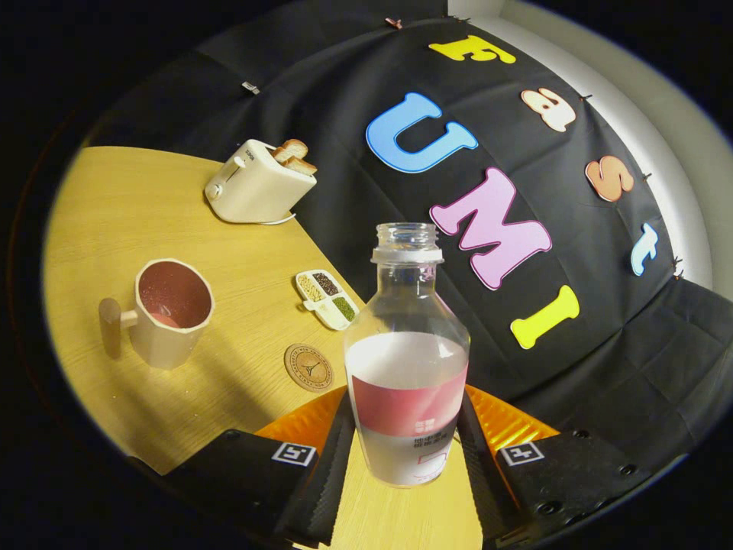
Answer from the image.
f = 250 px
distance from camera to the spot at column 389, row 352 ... 9.6 cm
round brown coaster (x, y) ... column 308, row 367
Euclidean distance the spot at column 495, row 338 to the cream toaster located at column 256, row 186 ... 81.9 cm
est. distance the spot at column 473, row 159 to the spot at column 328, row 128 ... 48.9 cm
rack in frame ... No
